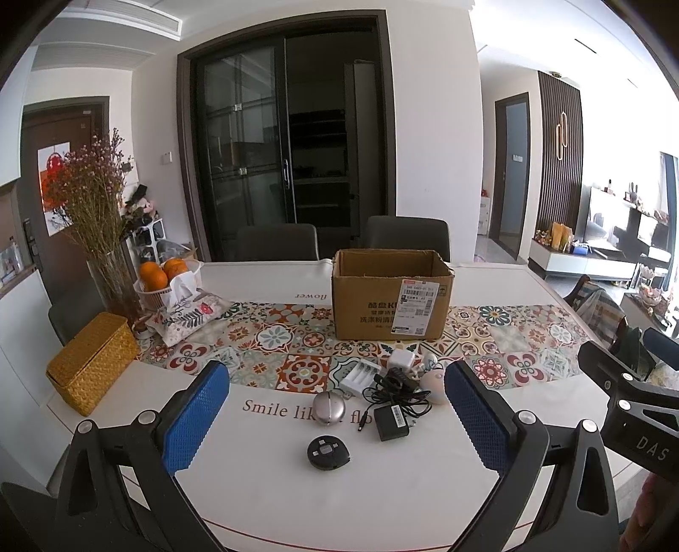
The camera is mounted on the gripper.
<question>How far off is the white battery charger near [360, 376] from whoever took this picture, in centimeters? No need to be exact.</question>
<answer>46</answer>
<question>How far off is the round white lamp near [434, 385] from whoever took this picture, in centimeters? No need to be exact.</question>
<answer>39</answer>
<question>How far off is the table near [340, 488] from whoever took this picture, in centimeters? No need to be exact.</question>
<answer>28</answer>
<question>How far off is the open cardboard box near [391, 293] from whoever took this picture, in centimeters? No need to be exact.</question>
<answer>48</answer>
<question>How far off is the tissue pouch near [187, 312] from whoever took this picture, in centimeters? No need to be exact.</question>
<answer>58</answer>
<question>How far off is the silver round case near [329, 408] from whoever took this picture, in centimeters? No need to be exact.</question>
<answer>37</answer>
